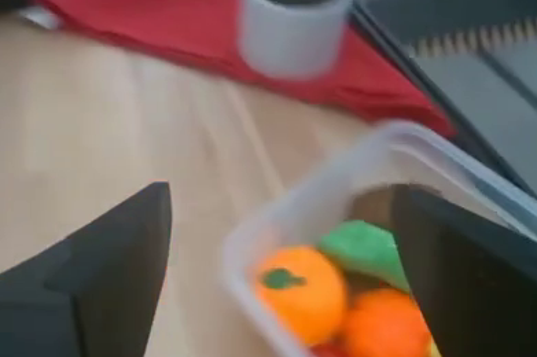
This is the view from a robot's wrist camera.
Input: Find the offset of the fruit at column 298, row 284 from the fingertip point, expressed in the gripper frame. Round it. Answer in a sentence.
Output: For the jaws to reach the fruit at column 298, row 284, they need to travel 3 cm to the right, 10 cm down and 10 cm forward.
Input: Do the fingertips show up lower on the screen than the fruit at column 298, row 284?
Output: No.
